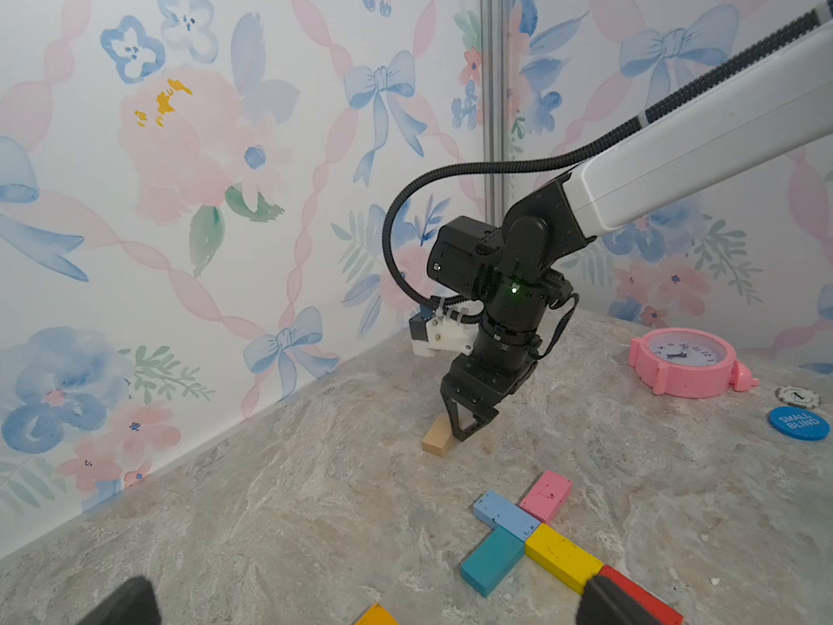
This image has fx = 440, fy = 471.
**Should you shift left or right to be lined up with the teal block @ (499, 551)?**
Right for the teal block @ (499, 551).

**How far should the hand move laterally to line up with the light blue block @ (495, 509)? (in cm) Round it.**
Looks like 13 cm right.

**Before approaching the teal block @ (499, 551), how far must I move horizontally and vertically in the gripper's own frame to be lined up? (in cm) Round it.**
Go 12 cm right and 26 cm down.

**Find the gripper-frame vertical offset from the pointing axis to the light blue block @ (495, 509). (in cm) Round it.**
The gripper should go 25 cm down.

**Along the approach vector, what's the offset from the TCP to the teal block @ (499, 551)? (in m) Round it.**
0.22 m.

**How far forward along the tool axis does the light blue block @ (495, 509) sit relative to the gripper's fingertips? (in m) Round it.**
0.26 m forward.

